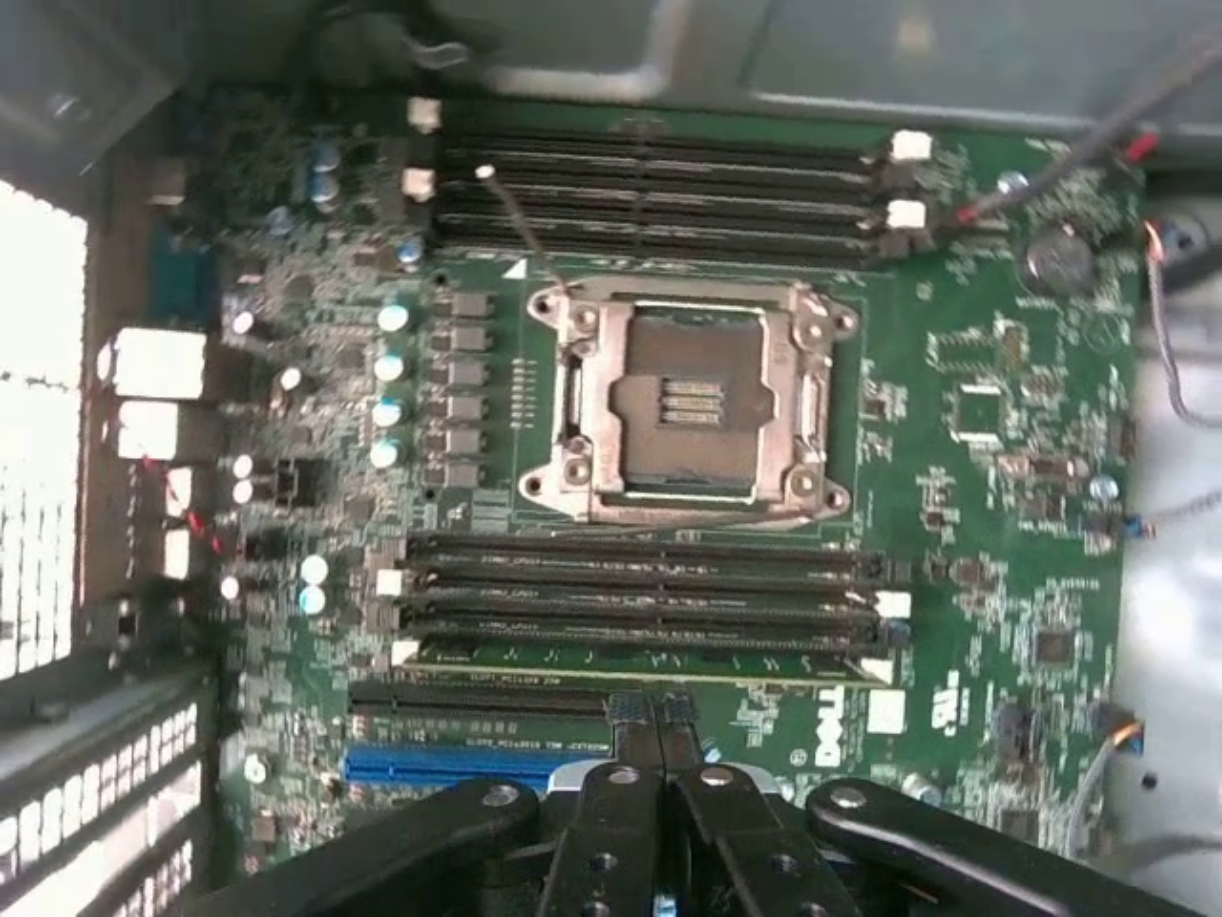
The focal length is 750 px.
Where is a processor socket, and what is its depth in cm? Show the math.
Location: (688, 402)
Endpoints: (553, 396), (828, 410)
Span in pixels = √((828 - 553)² + (410 - 396)²) = 275 px
True span ≈ 8.5 cm
Distance from the camera = focal length × true span / span in pixels = 750 × 8.5 / 275 = 23.2 cm
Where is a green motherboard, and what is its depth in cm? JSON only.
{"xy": [993, 480], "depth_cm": 24.0}
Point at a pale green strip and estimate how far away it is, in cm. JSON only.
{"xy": [640, 669], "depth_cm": 23.5}
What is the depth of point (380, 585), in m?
0.217
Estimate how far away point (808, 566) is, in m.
0.234
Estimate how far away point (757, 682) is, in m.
0.235
